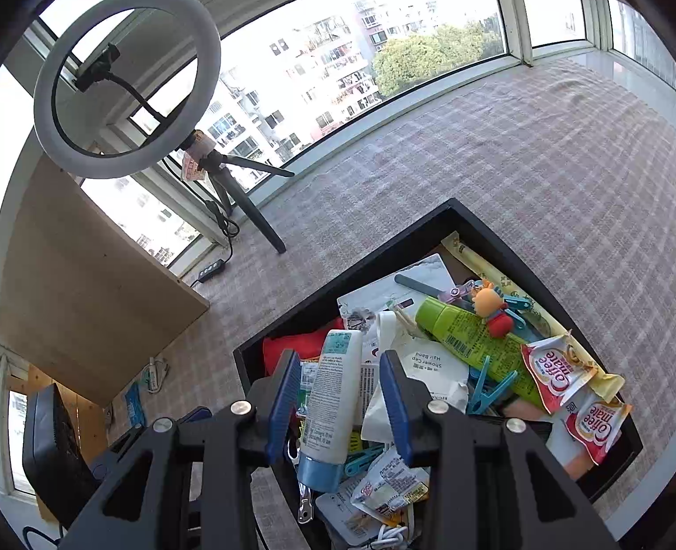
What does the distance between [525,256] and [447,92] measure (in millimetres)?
419

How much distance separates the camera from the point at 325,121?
0.461m

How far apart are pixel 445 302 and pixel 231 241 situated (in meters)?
0.404

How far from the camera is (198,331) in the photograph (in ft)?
1.365

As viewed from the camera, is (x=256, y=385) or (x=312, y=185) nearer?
(x=256, y=385)

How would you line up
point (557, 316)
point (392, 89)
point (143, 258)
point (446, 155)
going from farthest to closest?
point (392, 89), point (446, 155), point (143, 258), point (557, 316)

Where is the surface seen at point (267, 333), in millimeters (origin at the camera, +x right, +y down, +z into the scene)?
(-79, 66, 294)

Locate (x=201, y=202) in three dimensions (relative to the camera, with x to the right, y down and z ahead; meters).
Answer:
(-0.240, -0.129, 0.423)

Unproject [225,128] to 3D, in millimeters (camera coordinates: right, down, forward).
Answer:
(-197, -259, 398)

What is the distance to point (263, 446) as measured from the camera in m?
0.064

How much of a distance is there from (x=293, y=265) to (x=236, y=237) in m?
0.171

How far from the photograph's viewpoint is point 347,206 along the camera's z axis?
40.0cm

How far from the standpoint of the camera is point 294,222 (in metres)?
0.433

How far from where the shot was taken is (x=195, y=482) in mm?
282

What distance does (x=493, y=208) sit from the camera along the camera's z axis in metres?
0.298

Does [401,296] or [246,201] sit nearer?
[401,296]

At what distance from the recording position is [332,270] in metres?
0.356

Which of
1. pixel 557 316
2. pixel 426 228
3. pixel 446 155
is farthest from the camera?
pixel 446 155

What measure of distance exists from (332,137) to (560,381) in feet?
1.680

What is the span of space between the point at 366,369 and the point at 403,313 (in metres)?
0.061

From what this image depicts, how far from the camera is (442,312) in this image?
0.209 meters

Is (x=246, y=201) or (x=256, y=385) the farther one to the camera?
(x=246, y=201)

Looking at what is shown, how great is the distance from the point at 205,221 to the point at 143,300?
0.579 ft
